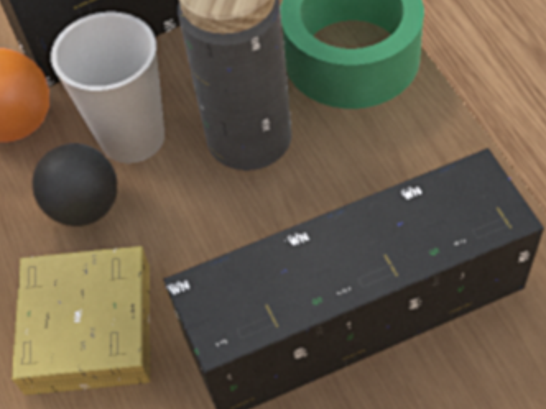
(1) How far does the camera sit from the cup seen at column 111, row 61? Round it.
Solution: Seen from the camera, the cup seen at column 111, row 61 lies at a depth of 67 cm.
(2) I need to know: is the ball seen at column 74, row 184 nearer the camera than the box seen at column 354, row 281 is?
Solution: No
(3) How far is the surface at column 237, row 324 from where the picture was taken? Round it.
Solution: In camera coordinates, the surface at column 237, row 324 has a depth of 52 cm.
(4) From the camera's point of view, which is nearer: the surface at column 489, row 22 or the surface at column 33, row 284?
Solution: Of the two, the surface at column 489, row 22 and the surface at column 33, row 284, the one nearest the camera is the surface at column 33, row 284.
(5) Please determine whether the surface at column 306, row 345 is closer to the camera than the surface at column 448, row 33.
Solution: Yes
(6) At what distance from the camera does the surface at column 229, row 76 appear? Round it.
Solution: The surface at column 229, row 76 appears at a camera distance of 59 cm.
